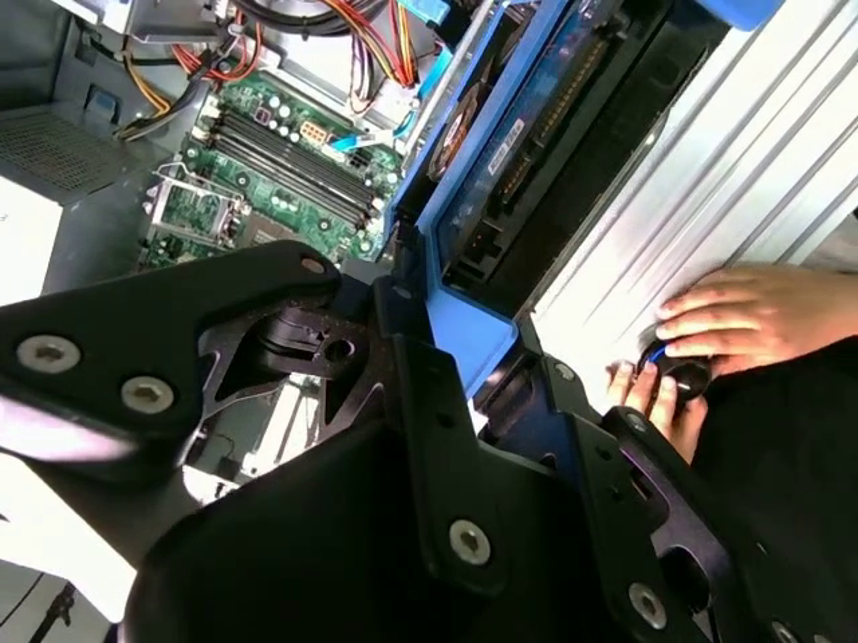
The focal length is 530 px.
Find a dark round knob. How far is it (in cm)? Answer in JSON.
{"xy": [692, 371], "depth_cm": 48.0}
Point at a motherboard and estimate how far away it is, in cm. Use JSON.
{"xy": [258, 174], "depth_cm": 43.6}
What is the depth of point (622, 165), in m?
0.119
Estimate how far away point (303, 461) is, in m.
0.073
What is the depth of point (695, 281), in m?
0.493
